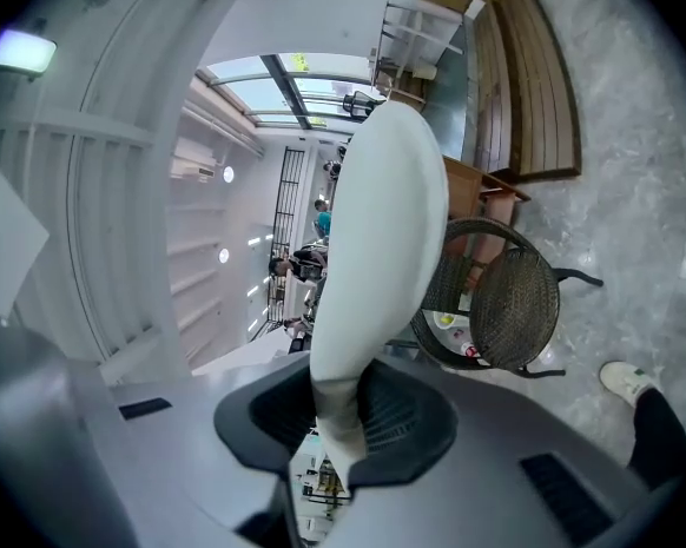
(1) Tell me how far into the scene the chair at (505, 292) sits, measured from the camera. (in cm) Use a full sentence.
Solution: Along the camera's viewing axis, the chair at (505, 292) is 50.1 cm out.
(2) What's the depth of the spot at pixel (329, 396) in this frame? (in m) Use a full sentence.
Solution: The spot at pixel (329, 396) has a depth from the camera of 0.084 m.
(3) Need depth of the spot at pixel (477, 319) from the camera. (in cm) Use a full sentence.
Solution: Looking through the camera, the spot at pixel (477, 319) is about 61.5 cm away.
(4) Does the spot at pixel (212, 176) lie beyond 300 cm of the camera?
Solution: yes
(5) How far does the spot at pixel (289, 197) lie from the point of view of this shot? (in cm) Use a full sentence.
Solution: The depth of the spot at pixel (289, 197) is 707.1 cm.
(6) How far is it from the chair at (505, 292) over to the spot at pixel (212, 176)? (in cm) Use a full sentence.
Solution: A straight line from the chair at (505, 292) to the spot at pixel (212, 176) would be 729.8 cm long.
